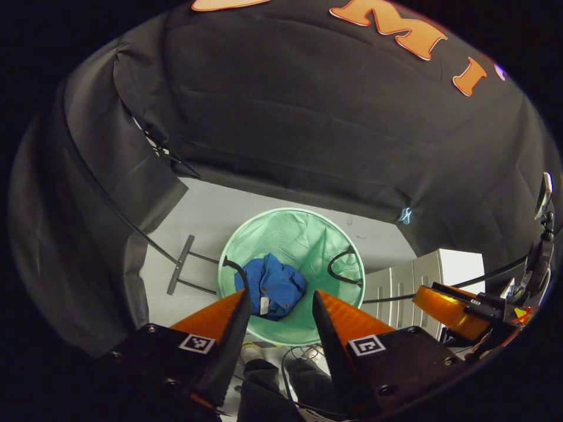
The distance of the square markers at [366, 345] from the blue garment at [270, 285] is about 21.8 inches.
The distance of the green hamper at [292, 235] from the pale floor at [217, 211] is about 18.4 inches.
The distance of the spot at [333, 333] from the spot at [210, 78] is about 26.5 inches.
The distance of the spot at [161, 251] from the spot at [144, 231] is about 13.5 inches.
